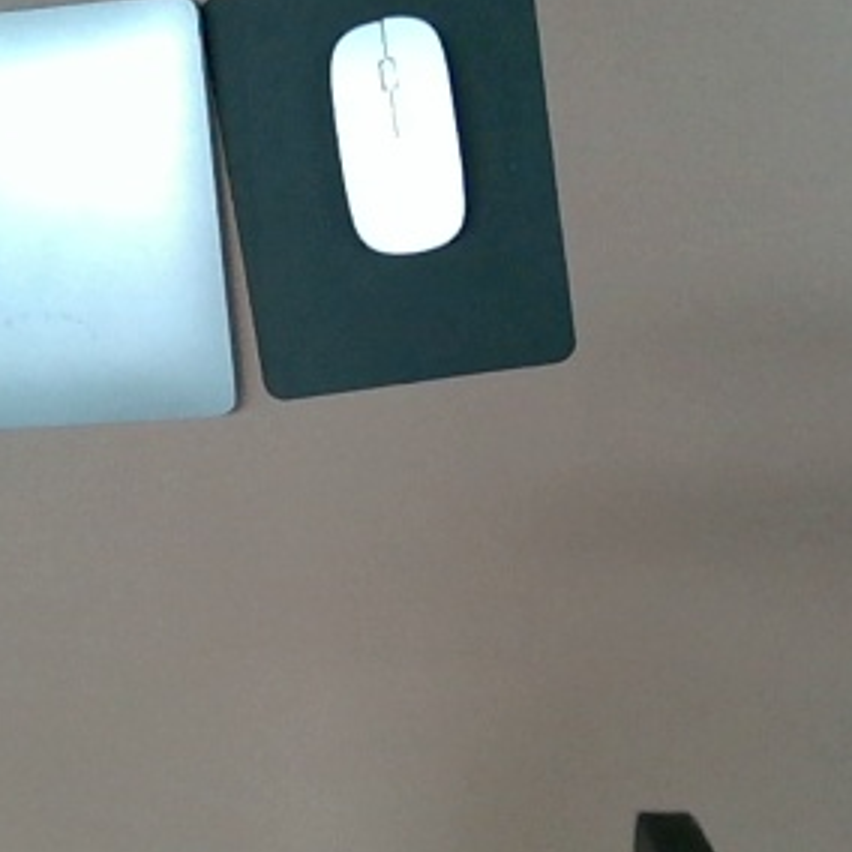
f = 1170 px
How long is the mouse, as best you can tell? around 4.5 in
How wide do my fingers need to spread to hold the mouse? around 2.2 in
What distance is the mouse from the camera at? around 22.6 in
